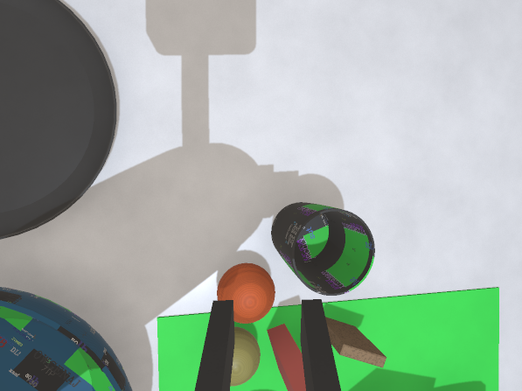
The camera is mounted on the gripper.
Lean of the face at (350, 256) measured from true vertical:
2°
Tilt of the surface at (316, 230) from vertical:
90°
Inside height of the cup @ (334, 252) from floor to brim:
75 mm
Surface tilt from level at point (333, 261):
88°
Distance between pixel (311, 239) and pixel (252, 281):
69 mm
